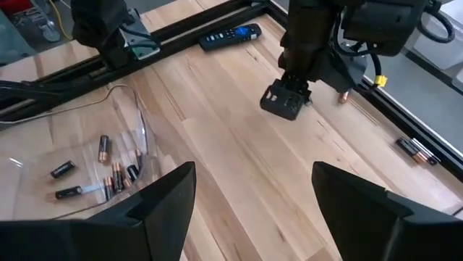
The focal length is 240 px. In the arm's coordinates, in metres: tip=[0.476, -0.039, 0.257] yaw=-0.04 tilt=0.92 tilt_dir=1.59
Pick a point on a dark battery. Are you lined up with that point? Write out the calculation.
Dark battery: at (68, 166)
Where the gripper would land, going straight down: (257, 241)
Gap right in the image: about -0.311 m
Gap up in the image: about 0.112 m
Image right, in the arm's axes = (cos(yaw), sin(yaw)) = (cos(-0.04), sin(-0.04)) = (0.999, -0.040)
Image up, in the arm's axes = (-sin(yaw), cos(yaw)) = (0.040, 0.999)
Move = gap right * image right + gap up * image up = -0.311 * (0.999, -0.040) + 0.112 * (0.040, 0.999) = (-0.306, 0.124) m
New position = tip + move = (0.476, -0.039) + (-0.306, 0.124) = (0.170, 0.085) m
Length of the move = sqrt((-0.306)^2 + 0.124^2) = 0.330 m
Lined up (within 0.02 m)? 0.330 >= 0.02, so no
